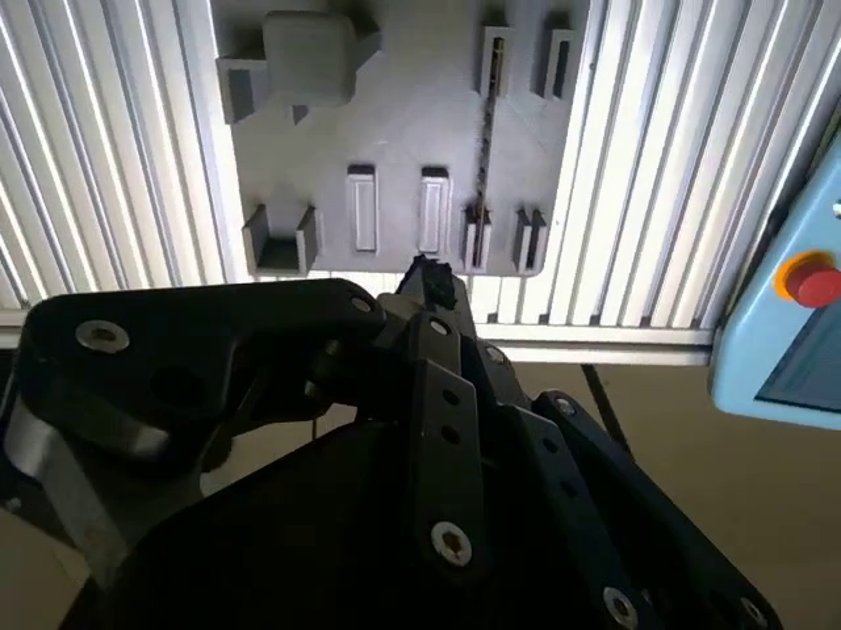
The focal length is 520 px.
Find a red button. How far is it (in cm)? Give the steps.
Position in the image: (812, 282)
Edges: (813, 261), (813, 307)
Apparent span = 307 - 261 = 46 px
Actual span ~ 3.0 cm
Distance = focal length * actual span / apparent span = 520 * 3.0 / 46 = 33.9 cm
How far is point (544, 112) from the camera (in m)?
0.31
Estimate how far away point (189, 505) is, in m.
0.06
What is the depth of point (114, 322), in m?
0.07
